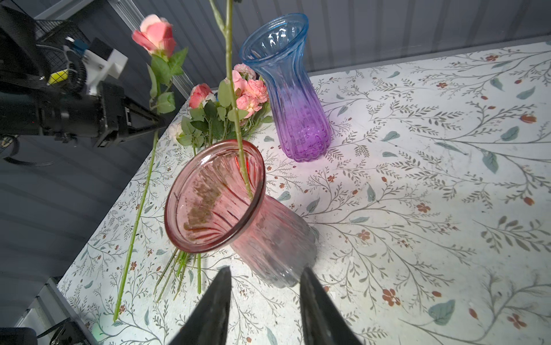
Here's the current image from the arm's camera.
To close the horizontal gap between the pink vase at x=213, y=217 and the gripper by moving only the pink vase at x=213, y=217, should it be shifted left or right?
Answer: right
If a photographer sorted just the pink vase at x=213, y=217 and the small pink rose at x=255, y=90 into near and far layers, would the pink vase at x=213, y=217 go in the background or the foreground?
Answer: the foreground
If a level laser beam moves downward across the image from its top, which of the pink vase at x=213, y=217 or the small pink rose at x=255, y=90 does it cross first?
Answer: the small pink rose
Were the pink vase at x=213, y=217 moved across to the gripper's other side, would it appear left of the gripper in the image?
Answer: no
